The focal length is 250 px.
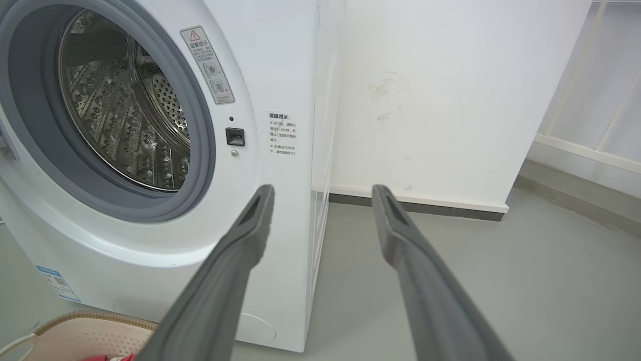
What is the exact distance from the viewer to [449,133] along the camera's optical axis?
0.836m

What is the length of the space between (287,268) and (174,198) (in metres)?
0.202

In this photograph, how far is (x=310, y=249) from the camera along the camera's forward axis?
374 mm

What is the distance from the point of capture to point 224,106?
0.289 metres

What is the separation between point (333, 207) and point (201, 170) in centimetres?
72.9

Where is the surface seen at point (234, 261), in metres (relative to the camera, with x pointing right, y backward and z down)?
(-0.025, -0.074, 0.025)

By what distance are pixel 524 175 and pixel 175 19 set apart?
4.954 feet

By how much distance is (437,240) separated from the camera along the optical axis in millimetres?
856

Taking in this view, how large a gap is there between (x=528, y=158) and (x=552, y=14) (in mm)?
930

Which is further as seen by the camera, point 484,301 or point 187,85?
point 484,301

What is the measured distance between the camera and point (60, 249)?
45.3 centimetres

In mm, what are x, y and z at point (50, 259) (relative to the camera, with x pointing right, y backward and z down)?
(-553, -479, 169)

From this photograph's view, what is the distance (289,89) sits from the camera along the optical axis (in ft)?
0.822

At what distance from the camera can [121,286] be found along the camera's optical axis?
480mm

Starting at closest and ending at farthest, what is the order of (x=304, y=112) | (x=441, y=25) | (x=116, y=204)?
(x=304, y=112) → (x=116, y=204) → (x=441, y=25)

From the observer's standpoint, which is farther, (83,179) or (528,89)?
(528,89)

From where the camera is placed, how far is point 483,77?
2.444 ft

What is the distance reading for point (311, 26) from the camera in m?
0.222

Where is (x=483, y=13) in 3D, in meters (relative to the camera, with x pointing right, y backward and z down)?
(0.460, -0.670, -0.459)

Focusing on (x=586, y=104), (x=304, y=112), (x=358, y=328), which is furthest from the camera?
(x=586, y=104)

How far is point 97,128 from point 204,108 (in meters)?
0.359

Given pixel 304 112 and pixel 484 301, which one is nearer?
pixel 304 112

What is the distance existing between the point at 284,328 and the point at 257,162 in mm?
349
